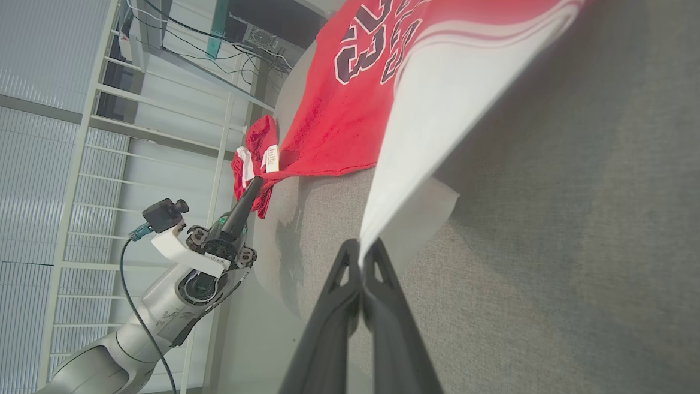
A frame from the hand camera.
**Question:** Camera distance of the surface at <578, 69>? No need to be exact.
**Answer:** around 14 centimetres

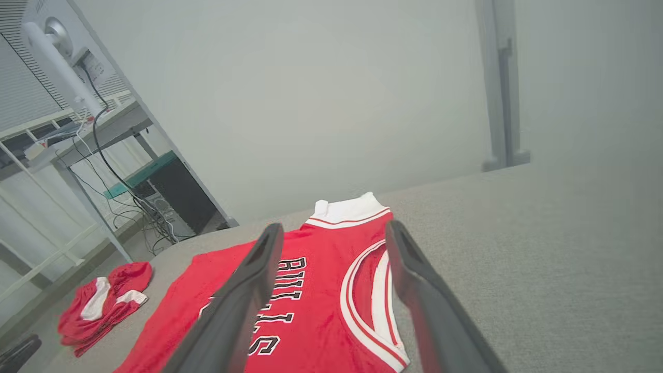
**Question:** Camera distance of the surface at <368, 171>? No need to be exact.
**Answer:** around 74 centimetres

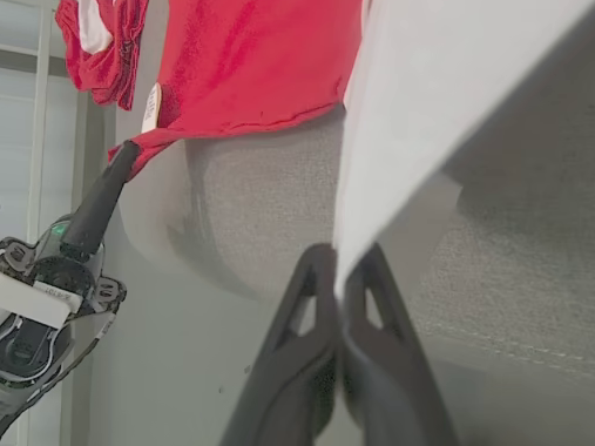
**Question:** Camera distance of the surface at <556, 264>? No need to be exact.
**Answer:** around 16 centimetres

